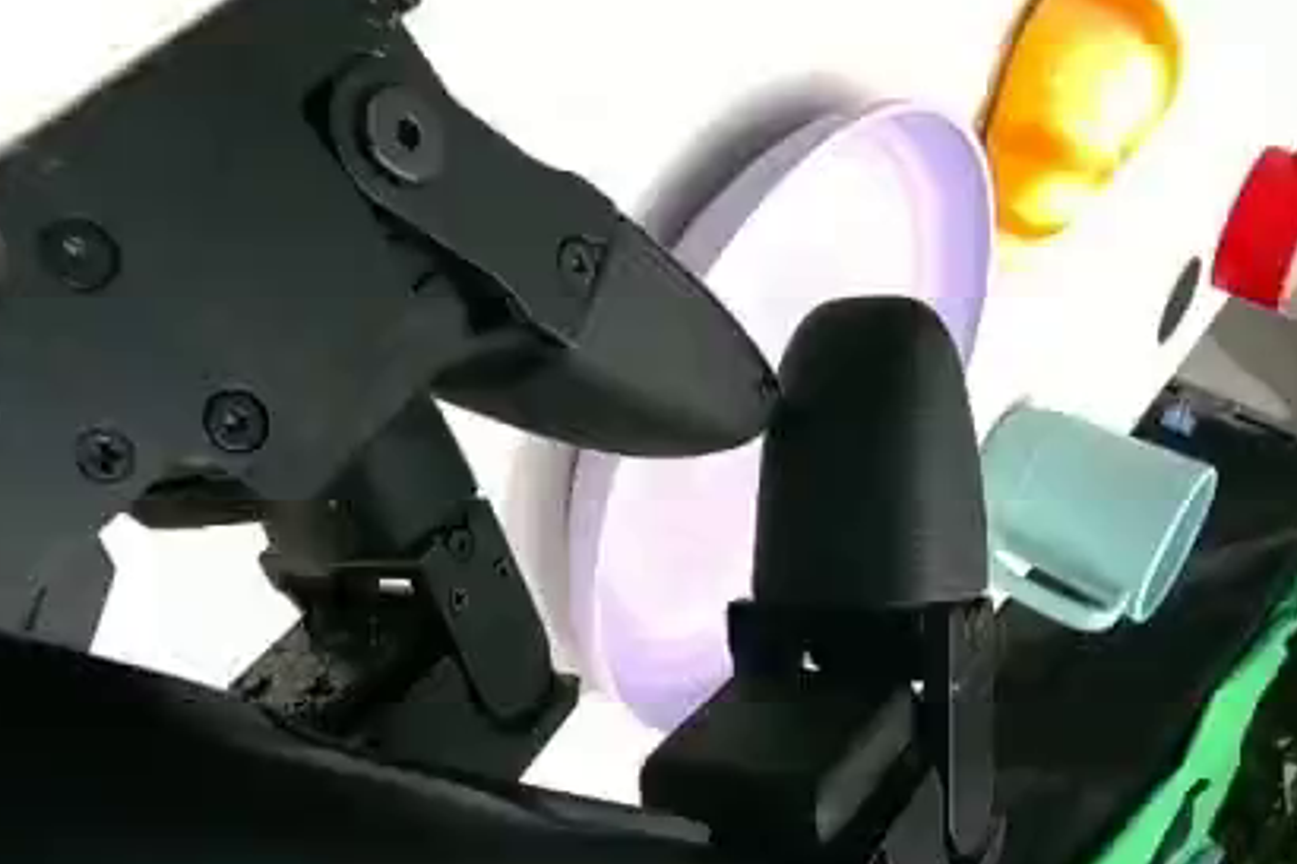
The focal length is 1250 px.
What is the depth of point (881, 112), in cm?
31.5
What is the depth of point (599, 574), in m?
0.301
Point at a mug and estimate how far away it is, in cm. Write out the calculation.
Location: (1096, 514)
Edges: (1049, 614), (1111, 434)
Apparent size = √((1111 − 1049)² + (614 − 434)²) = 190 px
Physical size ≈ 8.6 cm
Distance from the camera = focal length × physical size ÷ apparent size = 1250 × 8.6 ÷ 190 = 56.6 cm
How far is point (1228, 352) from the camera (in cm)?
240.8
